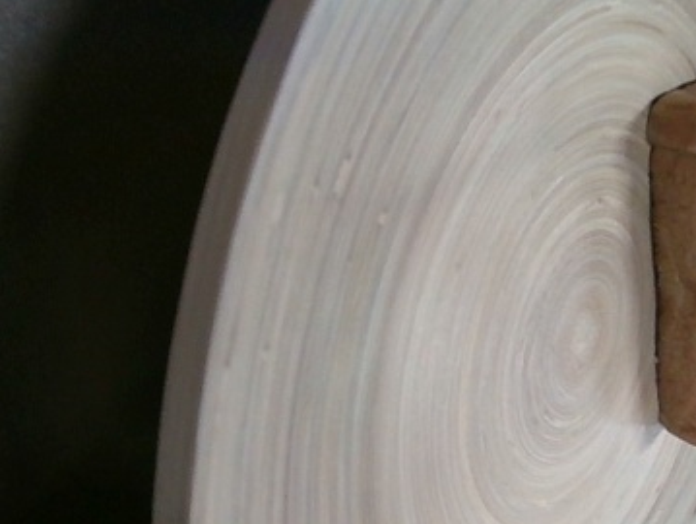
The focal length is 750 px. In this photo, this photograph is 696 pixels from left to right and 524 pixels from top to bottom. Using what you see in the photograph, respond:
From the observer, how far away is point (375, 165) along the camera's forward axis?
11.2cm

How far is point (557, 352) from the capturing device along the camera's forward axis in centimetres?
19.5

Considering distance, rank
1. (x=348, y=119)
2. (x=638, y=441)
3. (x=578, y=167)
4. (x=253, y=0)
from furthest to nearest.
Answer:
1. (x=638, y=441)
2. (x=578, y=167)
3. (x=253, y=0)
4. (x=348, y=119)

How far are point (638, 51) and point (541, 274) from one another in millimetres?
58

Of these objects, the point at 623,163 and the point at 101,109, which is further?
the point at 623,163

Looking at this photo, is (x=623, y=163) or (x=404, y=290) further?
(x=623, y=163)

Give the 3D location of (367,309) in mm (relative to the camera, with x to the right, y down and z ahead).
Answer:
(3, 8, 124)

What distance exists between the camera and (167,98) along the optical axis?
4.63 inches

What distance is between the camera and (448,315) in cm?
15.3

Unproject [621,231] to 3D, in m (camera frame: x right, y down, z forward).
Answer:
(0.074, -0.008, 0.206)

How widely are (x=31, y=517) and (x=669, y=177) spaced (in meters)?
0.175

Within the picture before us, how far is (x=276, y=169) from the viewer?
0.279ft

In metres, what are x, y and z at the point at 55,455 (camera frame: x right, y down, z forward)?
(-0.045, 0.030, 0.112)

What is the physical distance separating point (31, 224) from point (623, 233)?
0.157 meters

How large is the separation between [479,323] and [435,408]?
0.87 inches

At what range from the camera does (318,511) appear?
0.387 ft

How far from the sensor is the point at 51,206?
10.7 centimetres

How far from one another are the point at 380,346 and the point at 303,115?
55mm

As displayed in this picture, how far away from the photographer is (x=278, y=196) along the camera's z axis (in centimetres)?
8.7

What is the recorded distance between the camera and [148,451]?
0.409ft

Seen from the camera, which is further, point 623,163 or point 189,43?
point 623,163

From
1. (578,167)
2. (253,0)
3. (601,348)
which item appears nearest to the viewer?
(253,0)
